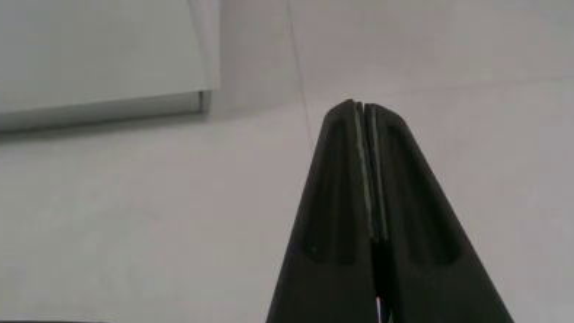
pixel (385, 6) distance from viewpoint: 114 cm
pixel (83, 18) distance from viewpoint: 73 cm
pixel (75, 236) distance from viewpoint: 84 cm
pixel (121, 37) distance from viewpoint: 77 cm
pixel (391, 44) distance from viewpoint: 106 cm
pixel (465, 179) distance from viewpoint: 84 cm
